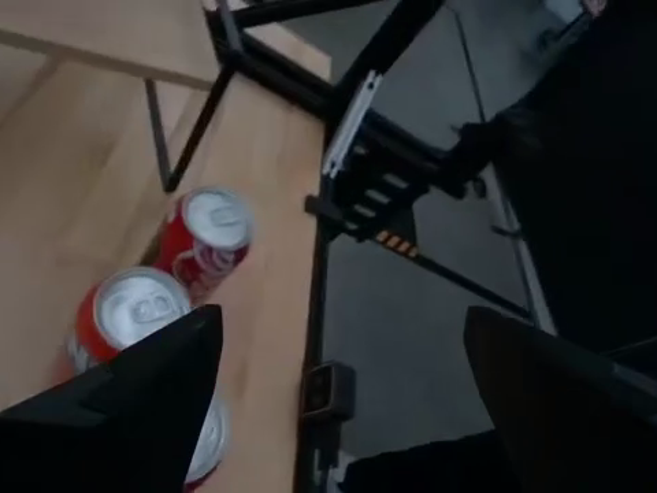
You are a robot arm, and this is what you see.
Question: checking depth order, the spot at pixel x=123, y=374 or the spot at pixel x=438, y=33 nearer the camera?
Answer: In this photo, of the spot at pixel x=123, y=374 and the spot at pixel x=438, y=33, the one closer to the camera is the spot at pixel x=123, y=374.

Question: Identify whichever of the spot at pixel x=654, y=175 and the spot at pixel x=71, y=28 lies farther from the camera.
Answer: Measured from the camera, the farther of the spot at pixel x=654, y=175 and the spot at pixel x=71, y=28 is the spot at pixel x=654, y=175.

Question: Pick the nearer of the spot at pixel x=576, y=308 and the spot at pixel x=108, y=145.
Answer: Looking at the spot at pixel x=576, y=308 and the spot at pixel x=108, y=145, what sits nearer the lens is the spot at pixel x=108, y=145.

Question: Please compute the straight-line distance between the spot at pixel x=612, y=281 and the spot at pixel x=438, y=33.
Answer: The segment joining the spot at pixel x=612, y=281 and the spot at pixel x=438, y=33 has a length of 8.8 ft.

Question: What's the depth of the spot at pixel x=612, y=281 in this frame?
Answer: The spot at pixel x=612, y=281 is at a depth of 7.7 ft.

